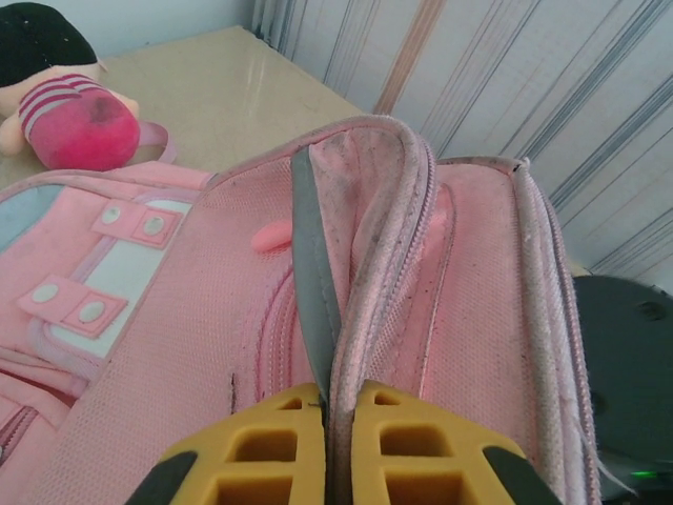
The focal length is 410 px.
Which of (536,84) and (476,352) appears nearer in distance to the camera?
(476,352)

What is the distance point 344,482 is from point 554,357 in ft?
0.183

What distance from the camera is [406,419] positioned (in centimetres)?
7.2

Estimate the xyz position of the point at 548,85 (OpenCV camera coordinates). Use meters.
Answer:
(0.275, -0.212, 0.521)

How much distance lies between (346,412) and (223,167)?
418 millimetres

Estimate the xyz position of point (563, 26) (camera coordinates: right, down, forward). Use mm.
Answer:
(272, -266, 482)

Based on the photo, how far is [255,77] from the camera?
0.583m

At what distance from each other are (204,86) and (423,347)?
52.4cm

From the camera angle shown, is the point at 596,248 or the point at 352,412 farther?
the point at 596,248

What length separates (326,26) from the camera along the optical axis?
2.049 feet

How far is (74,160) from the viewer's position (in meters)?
0.346

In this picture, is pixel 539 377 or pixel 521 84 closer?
pixel 539 377

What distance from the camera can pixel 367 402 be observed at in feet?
0.261

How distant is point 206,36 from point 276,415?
0.663m

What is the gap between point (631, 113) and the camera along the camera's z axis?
1.624ft

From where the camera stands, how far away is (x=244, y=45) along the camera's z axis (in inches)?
24.65

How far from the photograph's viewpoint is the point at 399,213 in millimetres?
101
